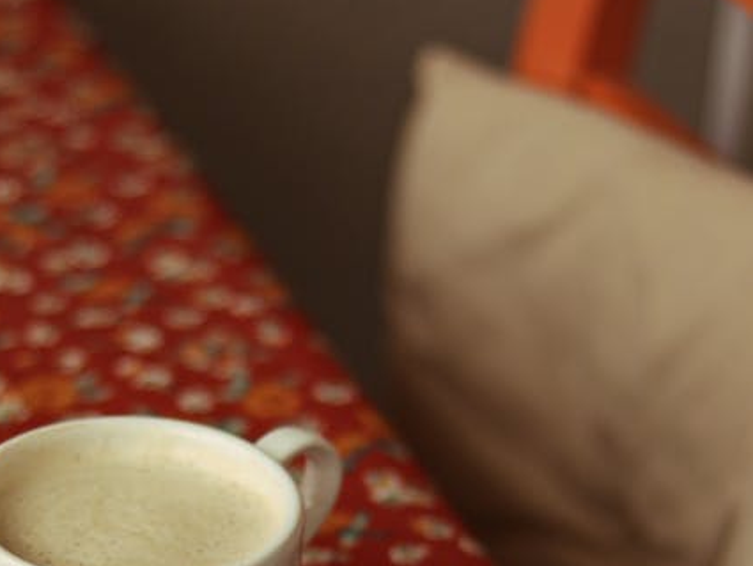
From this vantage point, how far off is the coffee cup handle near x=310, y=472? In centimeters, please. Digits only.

97.4

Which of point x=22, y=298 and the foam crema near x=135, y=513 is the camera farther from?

point x=22, y=298

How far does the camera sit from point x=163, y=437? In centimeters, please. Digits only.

95.8

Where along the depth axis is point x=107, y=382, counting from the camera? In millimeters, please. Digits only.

1202

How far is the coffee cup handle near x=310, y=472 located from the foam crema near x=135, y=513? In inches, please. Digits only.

3.1

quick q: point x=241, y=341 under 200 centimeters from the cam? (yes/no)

yes

